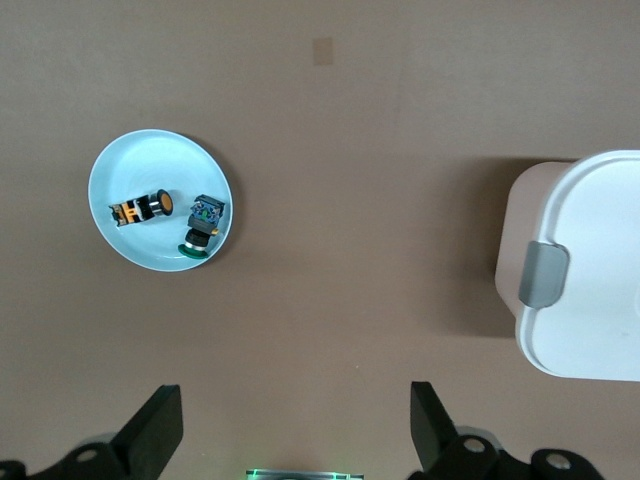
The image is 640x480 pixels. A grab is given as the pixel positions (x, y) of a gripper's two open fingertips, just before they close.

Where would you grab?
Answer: [[182, 211], [244, 209]]

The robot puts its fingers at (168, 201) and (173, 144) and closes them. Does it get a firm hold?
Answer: No

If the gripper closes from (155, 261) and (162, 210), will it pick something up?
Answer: No

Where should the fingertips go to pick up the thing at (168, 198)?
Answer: [[140, 187], [153, 223]]

